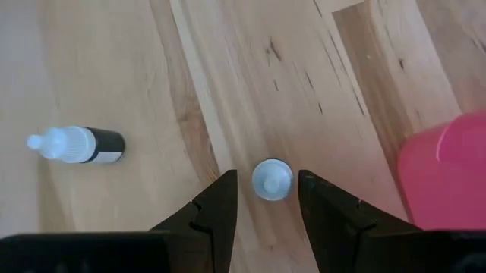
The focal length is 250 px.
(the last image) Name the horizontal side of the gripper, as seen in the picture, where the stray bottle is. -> left
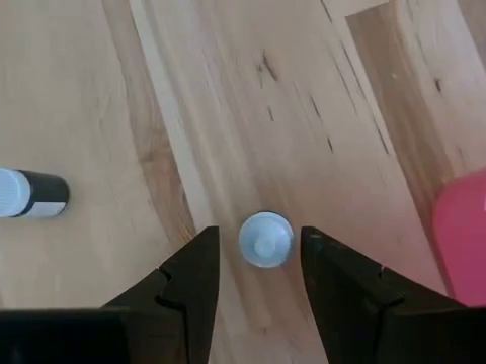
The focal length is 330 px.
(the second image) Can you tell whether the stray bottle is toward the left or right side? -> left
